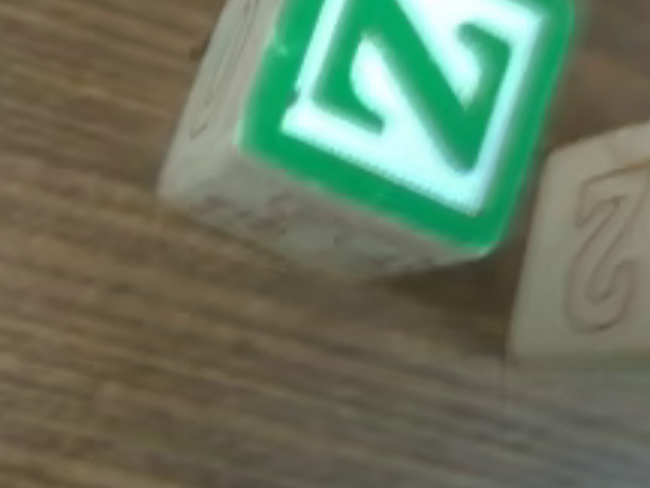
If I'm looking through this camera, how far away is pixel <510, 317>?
It's 5.6in away.
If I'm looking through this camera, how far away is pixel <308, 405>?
It's 5.1in away.
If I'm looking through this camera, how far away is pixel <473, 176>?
It's 4.1in away.
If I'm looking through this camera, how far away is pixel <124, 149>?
It's 4.9in away.
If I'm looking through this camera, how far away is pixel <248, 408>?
It's 5.0in away.
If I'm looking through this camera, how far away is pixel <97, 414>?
It's 4.7in away.
